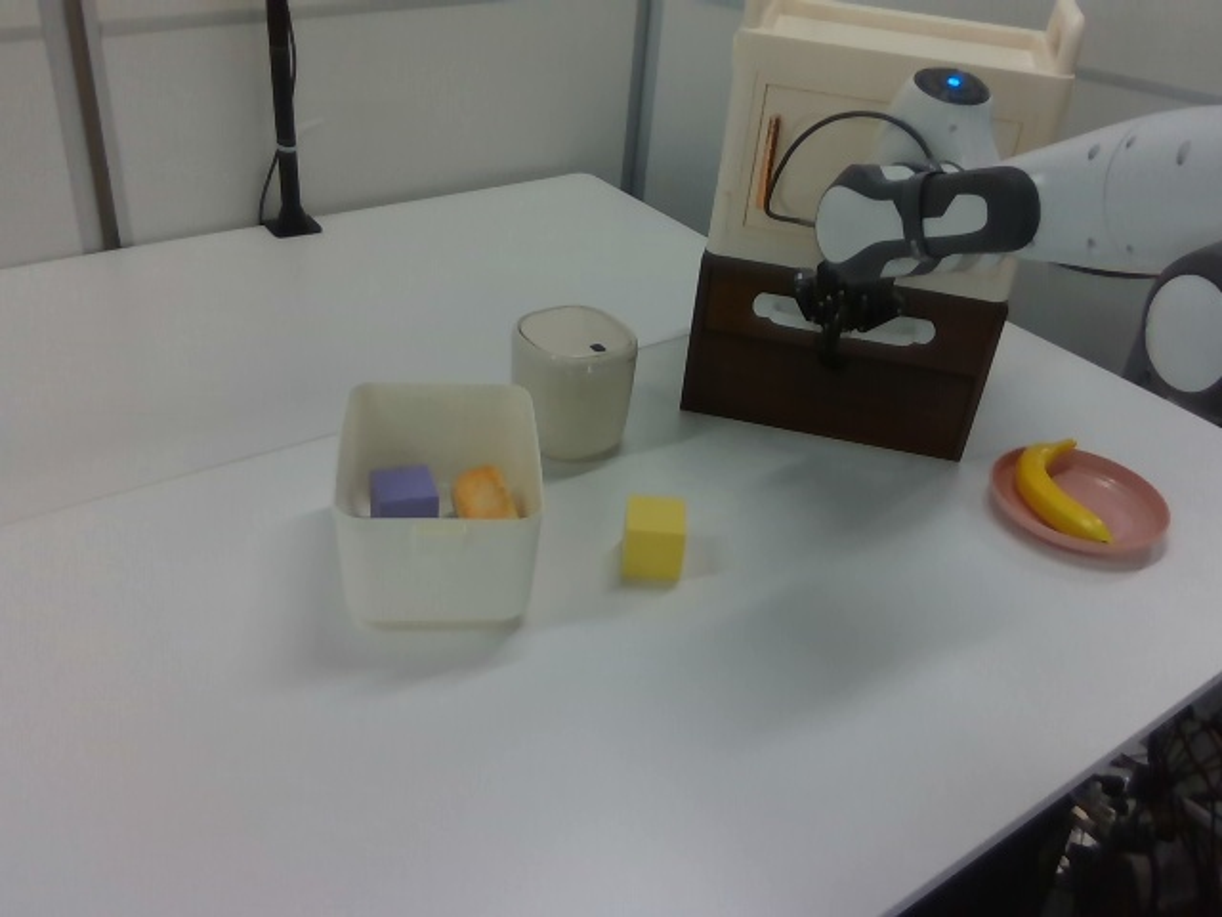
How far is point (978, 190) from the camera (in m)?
0.850
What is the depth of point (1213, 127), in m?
0.715
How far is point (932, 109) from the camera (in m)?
1.006
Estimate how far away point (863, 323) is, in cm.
126.4
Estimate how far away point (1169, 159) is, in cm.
73.1
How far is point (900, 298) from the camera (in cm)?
123.7
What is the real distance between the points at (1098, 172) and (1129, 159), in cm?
2.5
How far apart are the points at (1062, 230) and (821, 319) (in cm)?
46.4
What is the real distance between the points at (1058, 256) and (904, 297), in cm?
41.5
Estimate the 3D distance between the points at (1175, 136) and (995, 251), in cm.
15.0
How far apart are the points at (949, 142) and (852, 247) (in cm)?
13.5
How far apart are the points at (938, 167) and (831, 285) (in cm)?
23.7
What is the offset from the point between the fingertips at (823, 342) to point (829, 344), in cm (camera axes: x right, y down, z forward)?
0.4, 0.3, -1.1
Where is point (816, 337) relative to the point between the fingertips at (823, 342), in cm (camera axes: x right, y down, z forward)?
-1.1, -0.5, -1.5
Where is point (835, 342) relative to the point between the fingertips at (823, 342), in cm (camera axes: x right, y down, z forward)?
0.9, 0.2, -1.8
